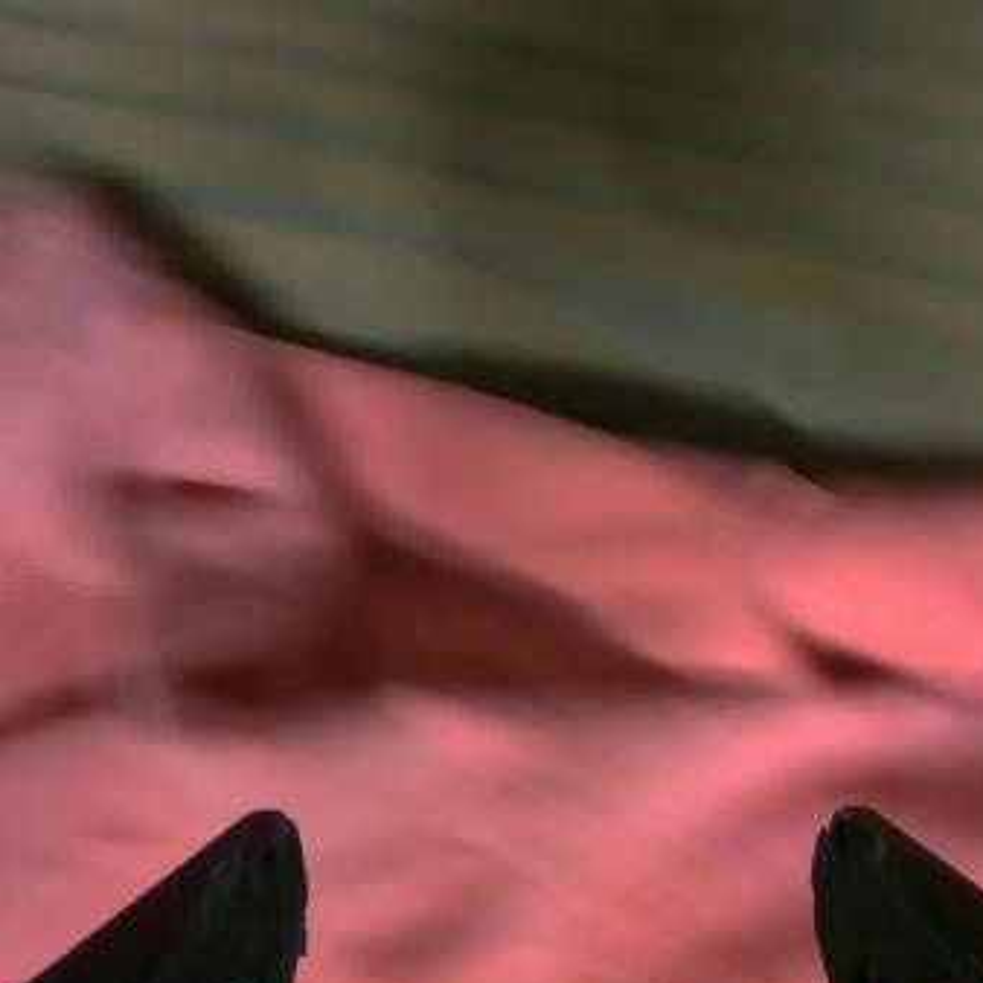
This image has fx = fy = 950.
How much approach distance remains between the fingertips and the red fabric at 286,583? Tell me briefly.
The axial distance from the jaws to the red fabric at 286,583 is 9.5 cm.
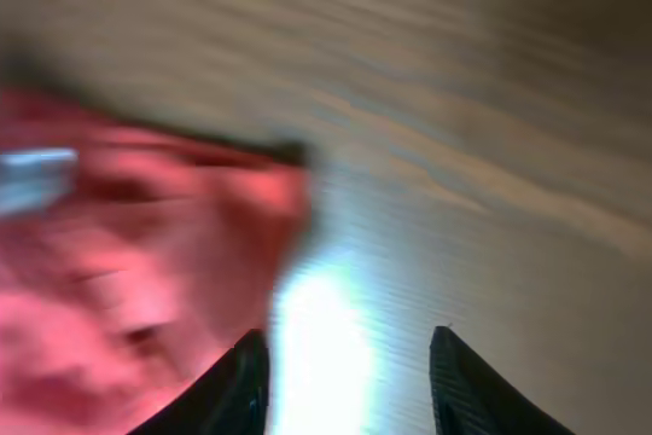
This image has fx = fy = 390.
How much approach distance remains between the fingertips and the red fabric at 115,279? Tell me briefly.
The axial distance from the jaws to the red fabric at 115,279 is 10.2 cm.
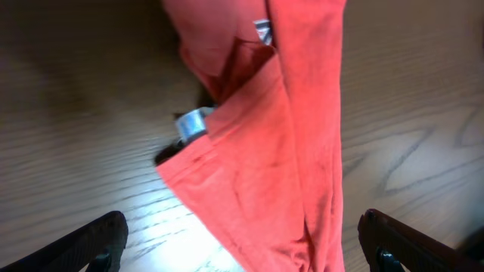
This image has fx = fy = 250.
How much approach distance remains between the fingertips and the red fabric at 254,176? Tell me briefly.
The axial distance from the jaws to the red fabric at 254,176 is 7.3 cm.
